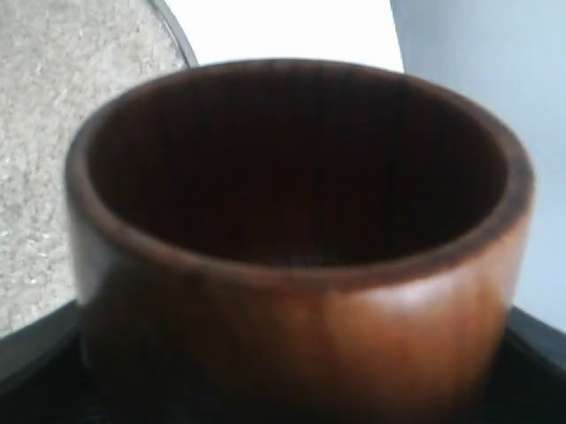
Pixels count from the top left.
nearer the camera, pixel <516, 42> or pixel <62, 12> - Pixel <62, 12>.
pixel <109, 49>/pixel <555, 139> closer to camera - Pixel <109, 49>.
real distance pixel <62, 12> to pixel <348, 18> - 0.255 metres.
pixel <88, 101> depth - 0.242 metres.
